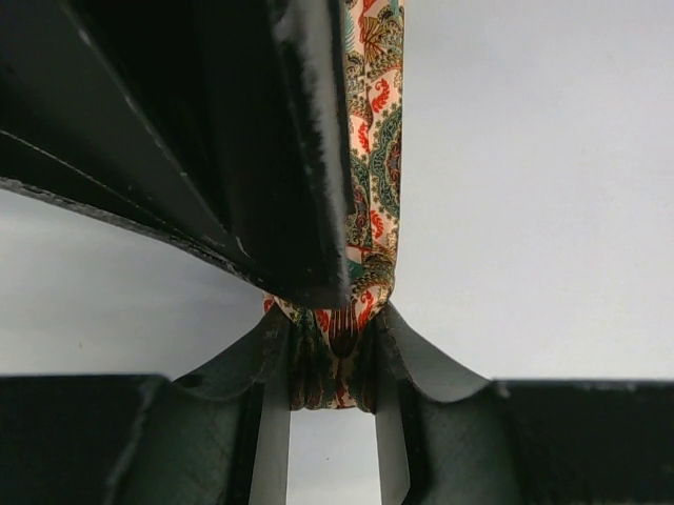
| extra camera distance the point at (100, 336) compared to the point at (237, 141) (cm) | 8.5 |
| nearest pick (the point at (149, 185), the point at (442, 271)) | point at (149, 185) |
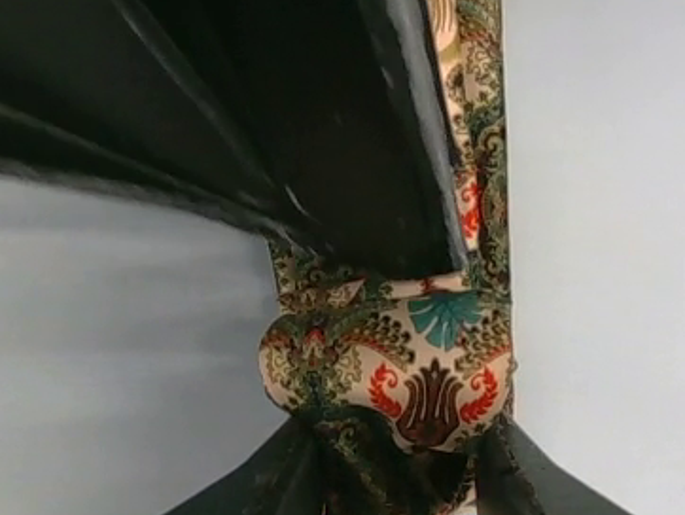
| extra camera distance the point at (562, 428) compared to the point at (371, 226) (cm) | 4.7 |
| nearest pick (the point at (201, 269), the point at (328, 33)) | point at (328, 33) |
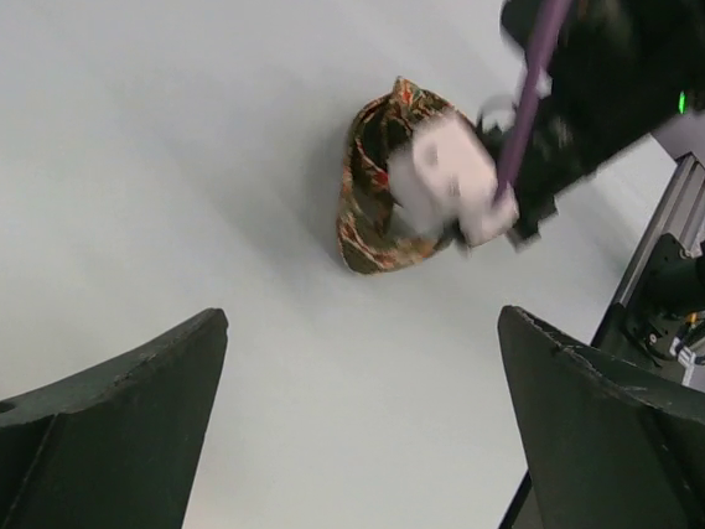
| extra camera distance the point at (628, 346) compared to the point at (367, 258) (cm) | 13.7 |
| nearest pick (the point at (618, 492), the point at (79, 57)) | point at (618, 492) |
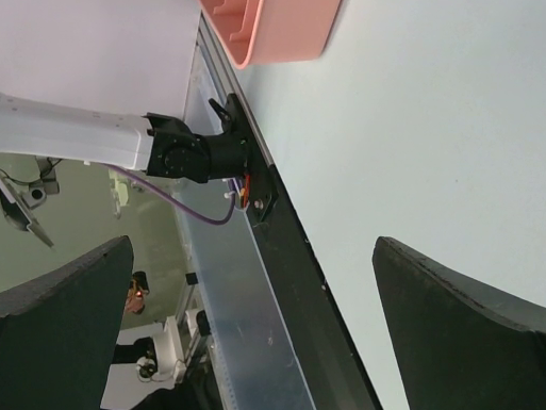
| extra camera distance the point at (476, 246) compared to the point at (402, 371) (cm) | 14.7 |
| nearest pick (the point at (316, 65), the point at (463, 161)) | point at (463, 161) |
